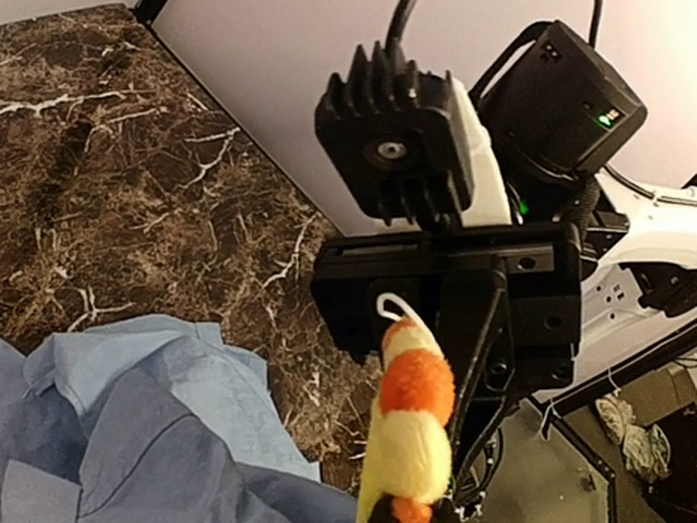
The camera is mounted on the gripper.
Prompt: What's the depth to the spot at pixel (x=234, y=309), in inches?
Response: 21.9

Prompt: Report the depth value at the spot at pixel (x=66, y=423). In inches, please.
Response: 13.5

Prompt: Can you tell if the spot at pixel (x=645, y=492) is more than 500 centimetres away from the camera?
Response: no

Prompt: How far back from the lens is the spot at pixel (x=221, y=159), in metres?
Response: 0.679

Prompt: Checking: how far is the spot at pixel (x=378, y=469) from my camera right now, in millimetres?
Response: 91

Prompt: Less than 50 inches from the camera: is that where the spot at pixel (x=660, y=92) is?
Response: yes

